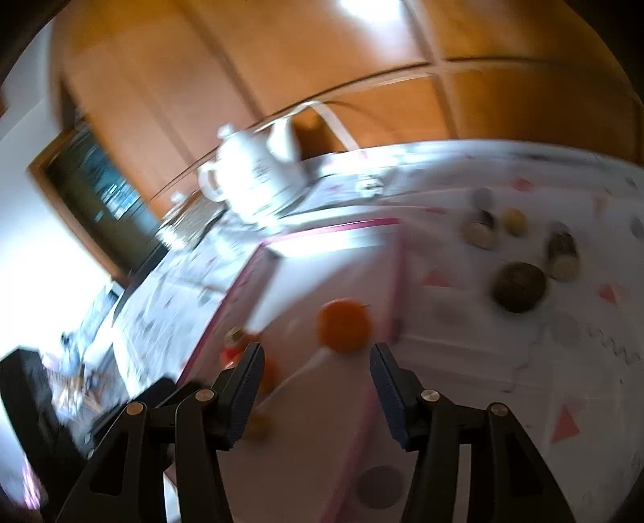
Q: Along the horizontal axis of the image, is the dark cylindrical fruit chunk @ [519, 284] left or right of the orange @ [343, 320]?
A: right
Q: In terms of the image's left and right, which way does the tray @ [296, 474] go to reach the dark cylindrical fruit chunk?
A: right
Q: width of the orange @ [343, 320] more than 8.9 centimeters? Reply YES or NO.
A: NO.
